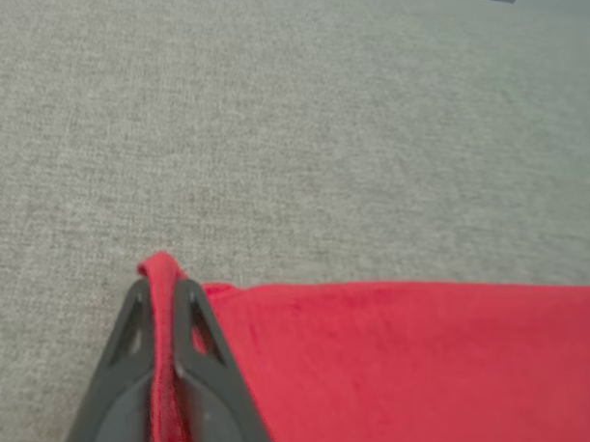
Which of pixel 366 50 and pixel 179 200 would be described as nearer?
pixel 179 200

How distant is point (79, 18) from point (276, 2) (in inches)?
3.25

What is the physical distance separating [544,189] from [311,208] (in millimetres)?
74

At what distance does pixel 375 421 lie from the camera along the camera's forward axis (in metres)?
0.10

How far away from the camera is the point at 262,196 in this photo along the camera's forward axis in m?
0.13

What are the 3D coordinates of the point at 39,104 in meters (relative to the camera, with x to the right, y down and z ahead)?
(-0.074, -0.034, 0.127)

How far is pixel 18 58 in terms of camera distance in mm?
138

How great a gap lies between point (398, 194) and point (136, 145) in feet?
0.24

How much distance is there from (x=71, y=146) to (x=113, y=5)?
8.2 centimetres

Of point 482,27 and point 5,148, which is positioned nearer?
point 5,148

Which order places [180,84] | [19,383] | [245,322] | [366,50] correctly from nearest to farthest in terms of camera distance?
1. [19,383]
2. [245,322]
3. [180,84]
4. [366,50]

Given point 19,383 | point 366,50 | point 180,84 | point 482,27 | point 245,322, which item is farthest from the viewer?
point 482,27

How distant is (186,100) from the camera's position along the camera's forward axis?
0.14 meters

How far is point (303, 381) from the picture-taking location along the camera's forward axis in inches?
3.88

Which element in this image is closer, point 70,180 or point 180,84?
point 70,180

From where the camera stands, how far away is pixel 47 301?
9.3 cm

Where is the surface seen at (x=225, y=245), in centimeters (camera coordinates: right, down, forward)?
(-1.7, 0.6, 11.5)

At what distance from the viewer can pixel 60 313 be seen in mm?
92

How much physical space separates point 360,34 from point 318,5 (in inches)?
1.02

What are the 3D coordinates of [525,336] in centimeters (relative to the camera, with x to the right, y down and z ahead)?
(5.1, 2.6, 12.2)

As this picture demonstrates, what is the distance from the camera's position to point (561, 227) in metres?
0.15

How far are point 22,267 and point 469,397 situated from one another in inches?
3.86

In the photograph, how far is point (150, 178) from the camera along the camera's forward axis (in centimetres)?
12.1
